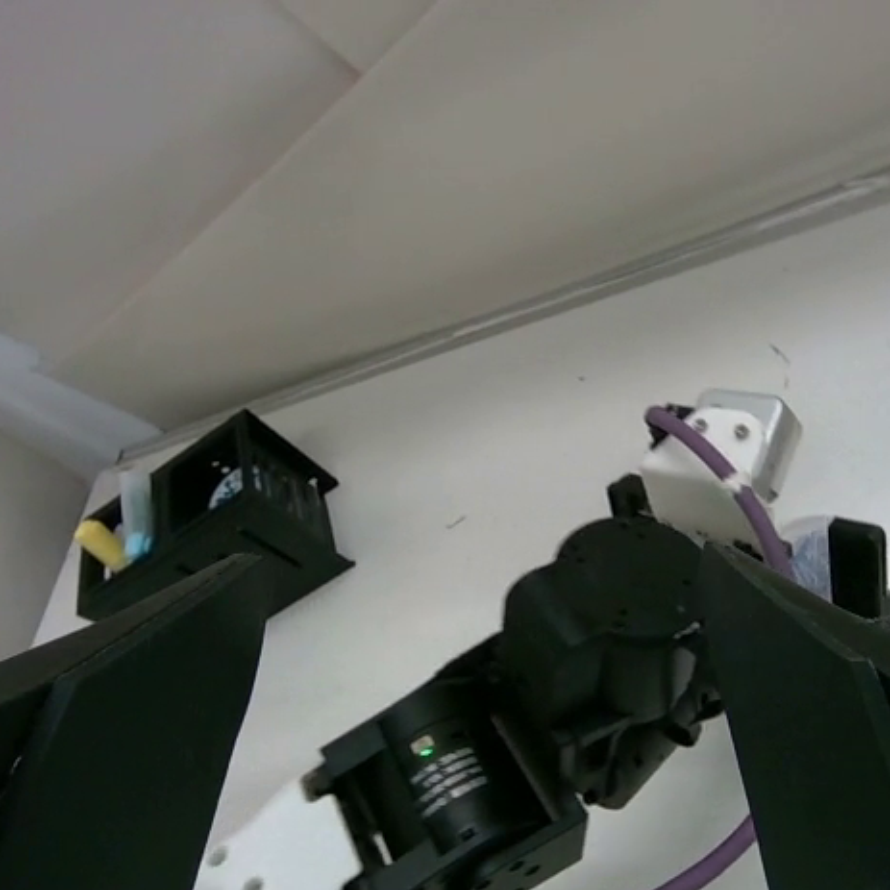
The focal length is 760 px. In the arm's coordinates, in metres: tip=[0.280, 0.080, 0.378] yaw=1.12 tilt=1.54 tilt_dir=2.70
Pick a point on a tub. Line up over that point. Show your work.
Tub: at (815, 554)
Where the gripper would land: (815, 868)
Error right in the picture ~ 0.052 m
Error up in the picture ~ 0.095 m
Picture right, in the arm's axes = (cos(yaw), sin(yaw)) = (cos(1.12), sin(1.12)) = (0.436, 0.900)
Picture up, in the arm's axes = (-sin(yaw), cos(yaw)) = (-0.900, 0.436)
Move = error right * picture right + error up * picture up = 0.052 * (0.436, 0.900) + 0.095 * (-0.900, 0.436) = (-0.063, 0.088) m
Target = tip + move = (0.280, 0.080) + (-0.063, 0.088) = (0.217, 0.168) m
Length of the move = sqrt((-0.063)**2 + 0.088**2) = 0.108 m
Lined up to begin with (within 0.02 m)? 0.108 >= 0.02, so no
